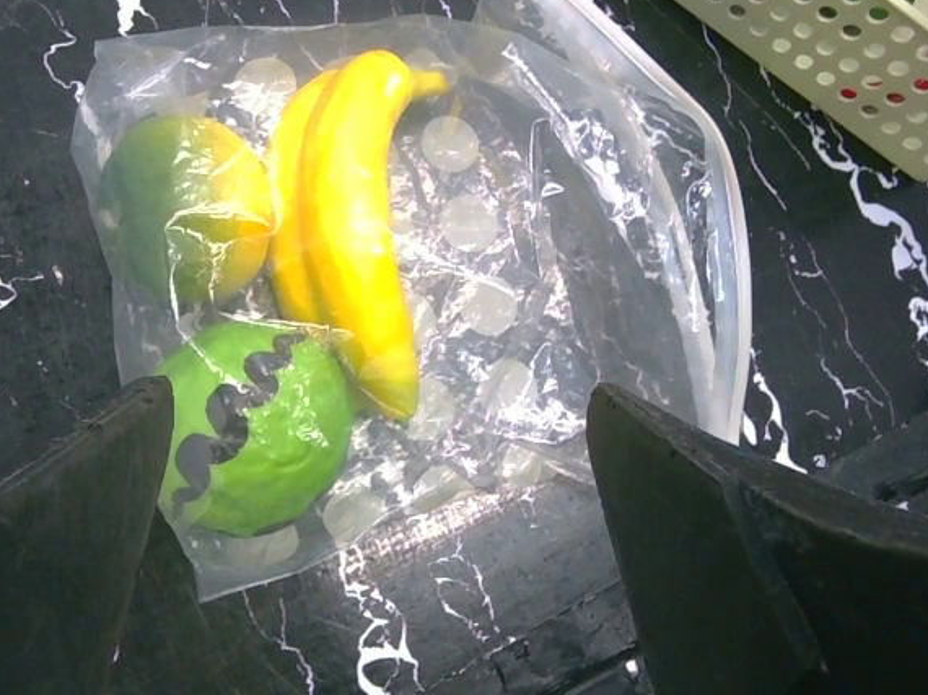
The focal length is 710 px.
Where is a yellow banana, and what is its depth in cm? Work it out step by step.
Pixel: (373, 85)
Edge pixels: (349, 368), (380, 50)
Size in the image = √((380 - 349)² + (368 - 50)²) = 320 px
True size ≈ 13.2 cm
Depth = focal length · true size / size in the image = 710 · 13.2 / 320 = 29.3 cm
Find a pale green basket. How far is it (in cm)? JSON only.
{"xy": [853, 44], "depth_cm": 34.0}
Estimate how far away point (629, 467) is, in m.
0.123
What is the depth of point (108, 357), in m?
0.306
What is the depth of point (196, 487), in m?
0.238
